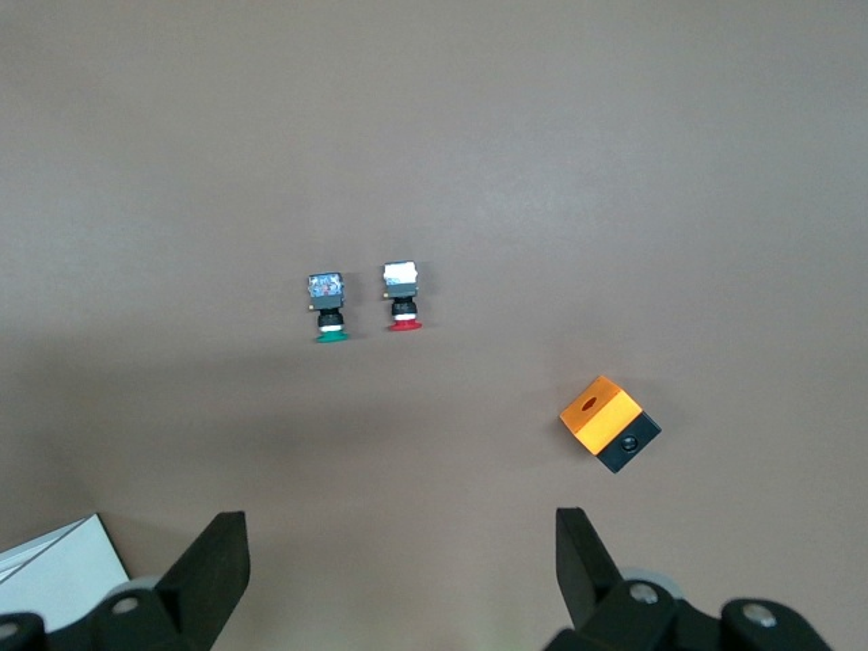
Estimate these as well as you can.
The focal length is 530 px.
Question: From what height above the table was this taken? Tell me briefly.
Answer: The camera is at 62 centimeters.

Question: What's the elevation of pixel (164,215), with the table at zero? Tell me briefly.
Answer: Its height is 0 centimeters.

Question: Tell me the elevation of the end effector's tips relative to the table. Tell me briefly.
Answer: The drop is 46 centimeters.

